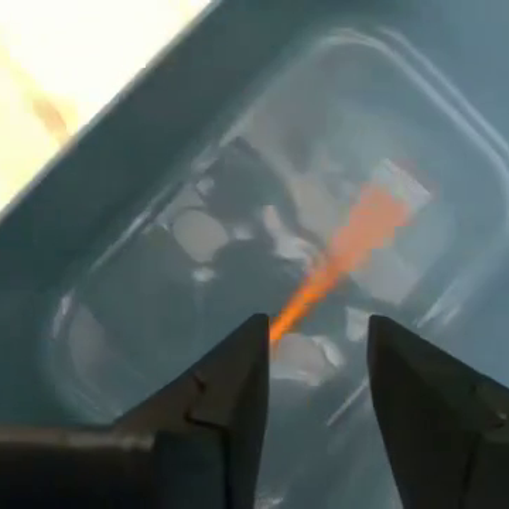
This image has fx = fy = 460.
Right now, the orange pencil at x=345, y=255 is 127 millimeters from the gripper tips.
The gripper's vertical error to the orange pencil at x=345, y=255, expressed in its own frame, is 22 millimeters down.
